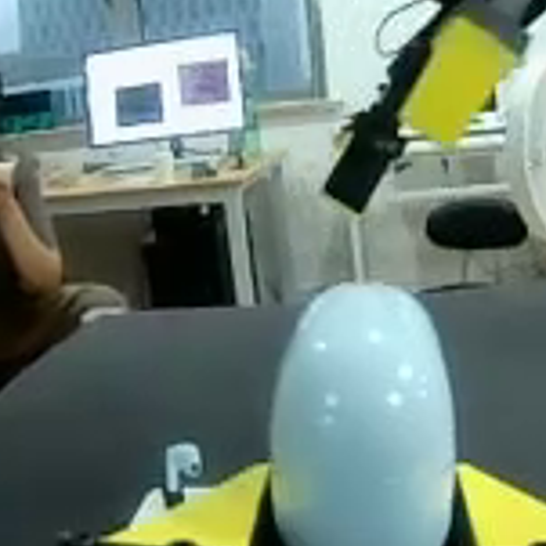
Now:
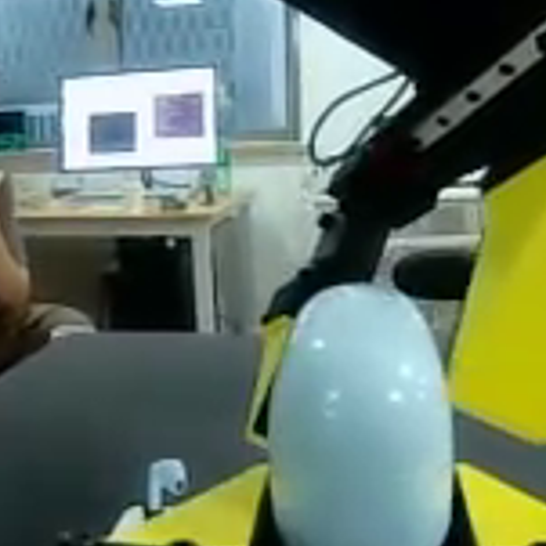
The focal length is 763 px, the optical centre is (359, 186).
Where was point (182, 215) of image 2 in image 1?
[214, 181]
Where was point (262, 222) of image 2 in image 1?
[294, 182]
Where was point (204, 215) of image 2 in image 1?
[235, 179]
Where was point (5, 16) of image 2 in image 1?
out of view
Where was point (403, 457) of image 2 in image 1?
moved
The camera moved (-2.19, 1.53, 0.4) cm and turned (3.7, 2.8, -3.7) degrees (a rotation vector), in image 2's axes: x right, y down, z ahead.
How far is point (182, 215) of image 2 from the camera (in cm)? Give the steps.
In image 1: (214, 181)
Lens distortion: small
With the camera's turn undone = (214, 181) rotated by (-3.7, -2.8, 3.7) degrees = (174, 220)
Parallax in x = 174 - 182 = -8 px, too small to triangulate
Depth by eye ≈ 205.9 cm
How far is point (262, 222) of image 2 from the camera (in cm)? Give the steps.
In image 1: (294, 182)
Lens distortion: small
With the camera's turn undone = (294, 182) rotated by (-3.7, -2.8, 3.7) degrees = (255, 226)
Parallax in x = 255 - 262 = -7 px, too small to triangulate
Depth by eye ≈ 272.7 cm
